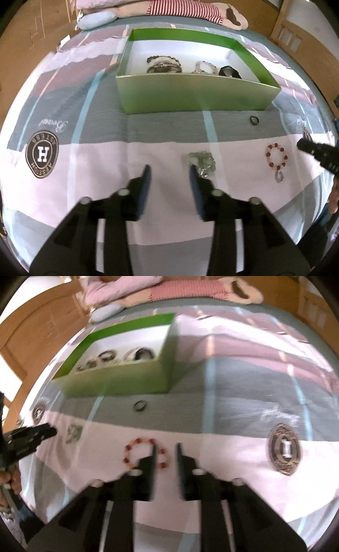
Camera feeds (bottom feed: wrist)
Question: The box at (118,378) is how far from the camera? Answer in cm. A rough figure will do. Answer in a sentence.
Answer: The camera is 19 centimeters from the box at (118,378).

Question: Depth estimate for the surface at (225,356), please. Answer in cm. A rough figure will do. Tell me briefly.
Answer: Close to 23 centimeters.

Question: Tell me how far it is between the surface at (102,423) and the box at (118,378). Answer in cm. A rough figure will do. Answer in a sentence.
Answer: The distance is about 8 centimeters.

